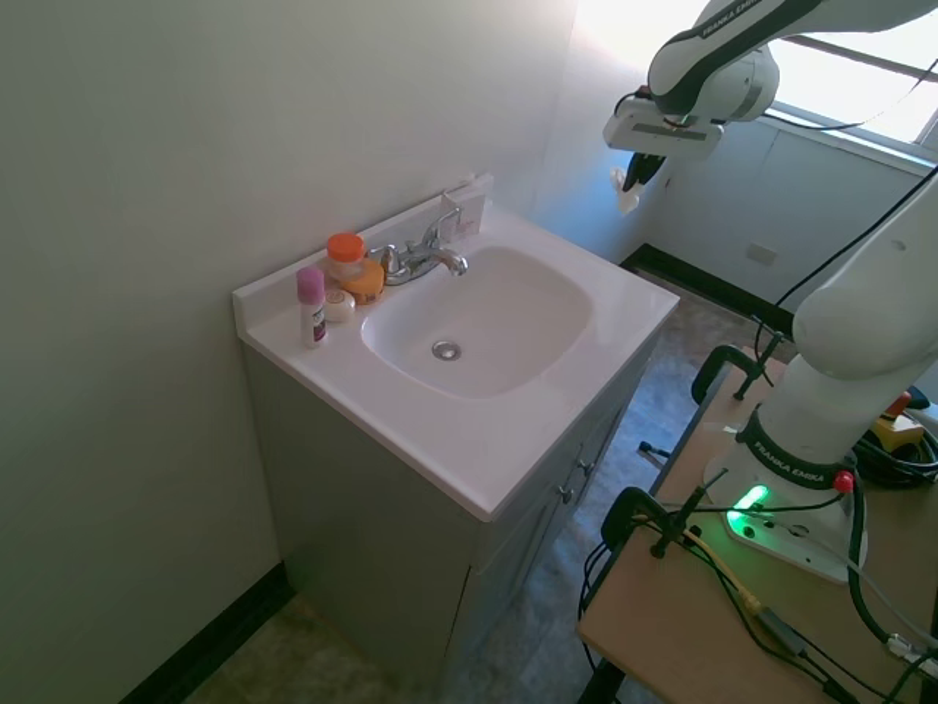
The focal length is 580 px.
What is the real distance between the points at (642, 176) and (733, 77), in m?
0.283
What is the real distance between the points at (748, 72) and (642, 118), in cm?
18.6
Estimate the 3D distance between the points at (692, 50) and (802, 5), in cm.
14.0
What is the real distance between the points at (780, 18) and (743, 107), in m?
0.170
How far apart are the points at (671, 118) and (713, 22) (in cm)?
21.4
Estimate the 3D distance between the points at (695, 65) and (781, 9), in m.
0.118
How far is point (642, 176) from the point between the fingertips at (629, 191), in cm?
4.5
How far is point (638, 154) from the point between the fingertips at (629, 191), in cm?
8.0
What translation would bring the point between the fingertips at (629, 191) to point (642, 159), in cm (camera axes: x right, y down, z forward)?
0.3, -3.6, -7.3
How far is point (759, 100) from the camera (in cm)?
79.5
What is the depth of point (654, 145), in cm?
98.3
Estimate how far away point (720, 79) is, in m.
0.766
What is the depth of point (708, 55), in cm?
71.6
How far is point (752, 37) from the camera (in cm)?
66.9
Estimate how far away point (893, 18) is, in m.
0.602
